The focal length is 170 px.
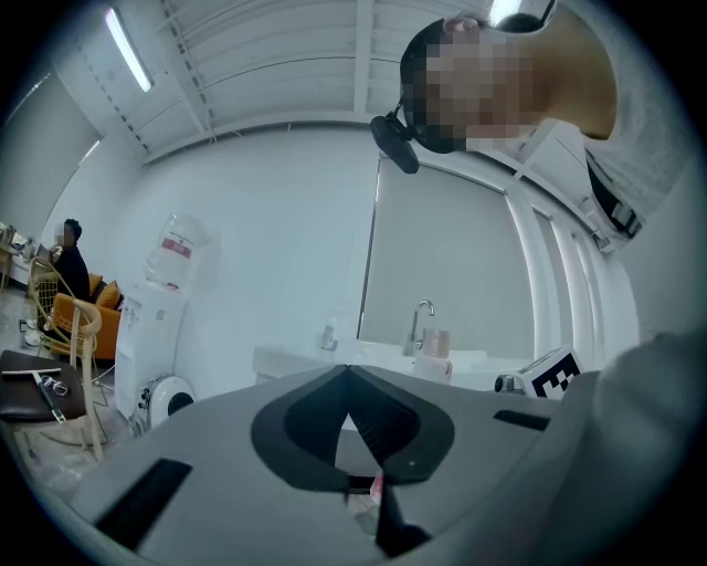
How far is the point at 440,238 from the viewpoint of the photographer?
1.172 metres

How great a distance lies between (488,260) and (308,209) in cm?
144.4

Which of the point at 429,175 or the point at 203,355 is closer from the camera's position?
the point at 203,355

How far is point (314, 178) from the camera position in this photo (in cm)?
109.6

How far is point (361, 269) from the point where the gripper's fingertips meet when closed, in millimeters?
784

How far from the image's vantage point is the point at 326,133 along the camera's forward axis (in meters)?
1.323

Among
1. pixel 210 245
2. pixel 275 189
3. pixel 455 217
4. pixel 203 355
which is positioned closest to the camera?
pixel 203 355

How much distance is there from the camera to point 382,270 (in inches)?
42.36

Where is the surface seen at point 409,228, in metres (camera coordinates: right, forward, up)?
(0.434, 1.185, 0.405)

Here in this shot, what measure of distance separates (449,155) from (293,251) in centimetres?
175.0

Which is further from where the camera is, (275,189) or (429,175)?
(429,175)

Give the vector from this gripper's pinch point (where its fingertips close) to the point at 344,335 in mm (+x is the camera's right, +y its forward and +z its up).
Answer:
(-45, 666, -205)

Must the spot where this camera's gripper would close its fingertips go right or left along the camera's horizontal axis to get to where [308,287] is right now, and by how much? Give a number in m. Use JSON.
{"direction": "left", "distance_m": 0.231}

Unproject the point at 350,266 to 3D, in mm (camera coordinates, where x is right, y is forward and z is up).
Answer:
(-6, 885, 80)

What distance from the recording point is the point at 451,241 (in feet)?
3.836

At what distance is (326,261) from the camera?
892 mm

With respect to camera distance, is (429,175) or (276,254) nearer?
(276,254)

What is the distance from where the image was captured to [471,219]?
1252mm

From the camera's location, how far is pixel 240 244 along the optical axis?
915mm

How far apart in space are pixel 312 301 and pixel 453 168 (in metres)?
1.913

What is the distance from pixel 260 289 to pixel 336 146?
1363 mm

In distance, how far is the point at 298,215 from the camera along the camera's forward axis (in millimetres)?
987

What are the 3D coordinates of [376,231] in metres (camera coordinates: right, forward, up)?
(0.176, 1.164, 0.364)

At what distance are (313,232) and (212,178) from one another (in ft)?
4.215

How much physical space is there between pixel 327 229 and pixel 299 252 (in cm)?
21.5

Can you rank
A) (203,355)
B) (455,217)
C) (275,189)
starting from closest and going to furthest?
(203,355) < (275,189) < (455,217)

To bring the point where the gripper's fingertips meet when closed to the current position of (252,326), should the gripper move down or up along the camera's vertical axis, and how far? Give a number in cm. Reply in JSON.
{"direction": "down", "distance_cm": 18.0}
